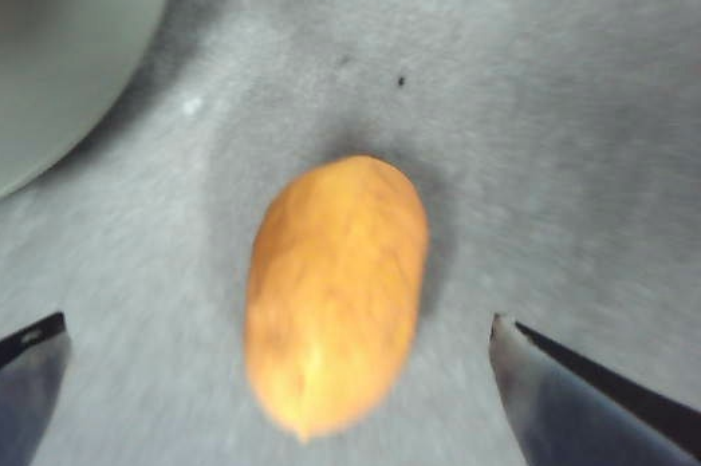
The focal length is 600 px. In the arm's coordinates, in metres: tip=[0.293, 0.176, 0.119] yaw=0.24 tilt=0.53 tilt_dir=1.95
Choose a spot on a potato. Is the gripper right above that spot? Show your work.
Potato: at (338, 292)
Spot straight below the gripper: (293, 323)
Error right in the picture ≈ 0.014 m
Error up in the picture ≈ 0.009 m
Picture right, in the arm's axes = (cos(yaw), sin(yaw)) = (cos(0.24), sin(0.24)) = (0.971, 0.238)
Picture up, in the arm's axes = (-sin(yaw), cos(yaw)) = (-0.238, 0.971)
Move = error right * picture right + error up * picture up = 0.014 * (0.971, 0.238) + 0.009 * (-0.238, 0.971) = (0.011, 0.012) m
Target = tip + move = (0.293, 0.176) + (0.011, 0.012) = (0.304, 0.188) m
Distance to move = sqrt(0.011^2 + 0.012^2) = 0.016 m
Lined up (within 0.02 m)? 0.016 < 0.02, so yes
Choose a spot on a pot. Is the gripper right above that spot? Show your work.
Pot: at (6, 54)
Spot straight below the gripper: (293, 323)
Error right in the picture ≈ -0.076 m
Error up in the picture ≈ 0.071 m
Picture right, in the arm's axes = (cos(yaw), sin(yaw)) = (cos(0.24), sin(0.24)) = (0.971, 0.238)
Picture up, in the arm's axes = (-sin(yaw), cos(yaw)) = (-0.238, 0.971)
Move = error right * picture right + error up * picture up = -0.076 * (0.971, 0.238) + 0.071 * (-0.238, 0.971) = (-0.091, 0.051) m
Target = tip + move = (0.293, 0.176) + (-0.091, 0.051) = (0.202, 0.227) m
Distance to move = sqrt((-0.091)^2 + 0.051^2) = 0.104 m
Lined up (within 0.02 m)? 0.104 >= 0.02, so no
